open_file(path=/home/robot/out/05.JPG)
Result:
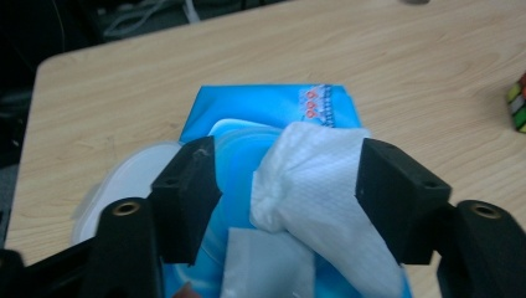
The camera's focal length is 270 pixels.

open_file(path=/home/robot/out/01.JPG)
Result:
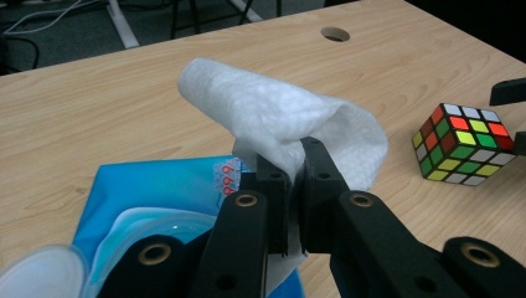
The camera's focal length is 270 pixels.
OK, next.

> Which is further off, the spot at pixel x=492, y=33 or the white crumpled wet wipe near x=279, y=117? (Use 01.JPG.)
spot at pixel x=492, y=33
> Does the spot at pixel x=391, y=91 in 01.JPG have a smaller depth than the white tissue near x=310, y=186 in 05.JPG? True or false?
False
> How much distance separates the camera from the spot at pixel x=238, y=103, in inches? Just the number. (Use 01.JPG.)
3.6
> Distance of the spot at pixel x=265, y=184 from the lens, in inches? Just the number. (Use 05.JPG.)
5.5
